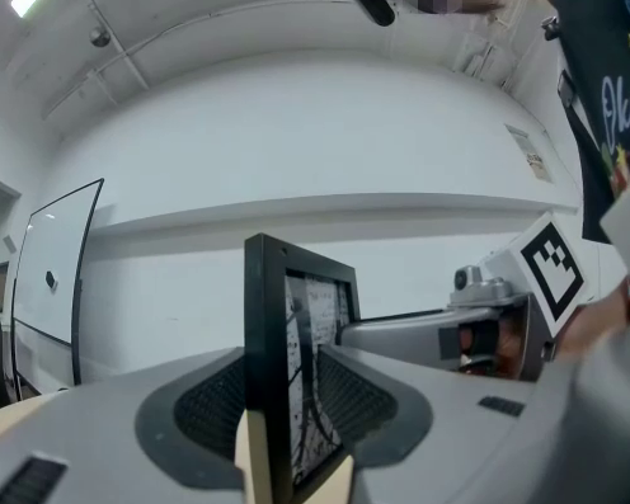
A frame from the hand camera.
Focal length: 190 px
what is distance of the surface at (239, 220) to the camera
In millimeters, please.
919 millimeters
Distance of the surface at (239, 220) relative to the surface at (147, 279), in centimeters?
63.1 centimeters
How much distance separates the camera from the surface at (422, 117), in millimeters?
1039 millimeters
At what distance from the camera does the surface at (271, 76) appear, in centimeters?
109.7 centimeters
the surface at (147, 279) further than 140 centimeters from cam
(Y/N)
N
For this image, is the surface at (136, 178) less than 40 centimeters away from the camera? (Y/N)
N
